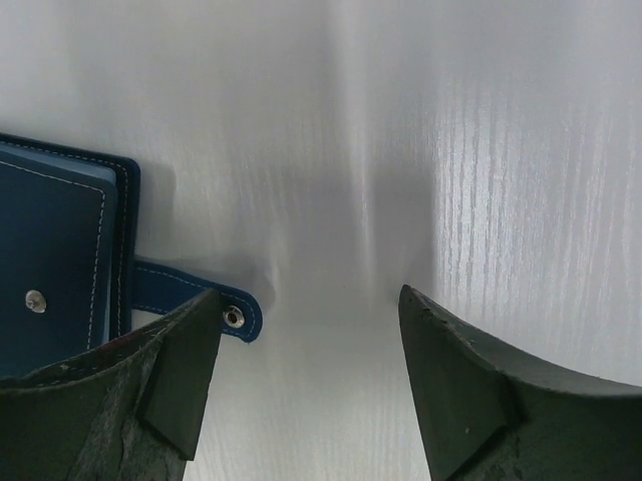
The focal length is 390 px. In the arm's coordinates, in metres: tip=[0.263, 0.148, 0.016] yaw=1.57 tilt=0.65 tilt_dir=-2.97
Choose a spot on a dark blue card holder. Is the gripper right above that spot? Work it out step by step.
Dark blue card holder: at (74, 281)
Going straight down, the gripper lands at: (312, 292)
Gap right in the image ≈ -0.084 m
Gap up in the image ≈ 0.008 m
Image right, in the arm's axes = (cos(yaw), sin(yaw)) = (cos(1.57), sin(1.57)) = (0.001, 1.000)
Image up, in the arm's axes = (-sin(yaw), cos(yaw)) = (-1.000, 0.001)
Move = gap right × image right + gap up × image up = -0.084 × (0.001, 1.000) + 0.008 × (-1.000, 0.001) = (-0.008, -0.084) m
New position = tip + move = (0.263, 0.148) + (-0.008, -0.084) = (0.255, 0.064) m
Distance to move = √((-0.008)² + (-0.084)²) = 0.084 m
Lined up (within 0.02 m)? 0.084 ≥ 0.02, so no
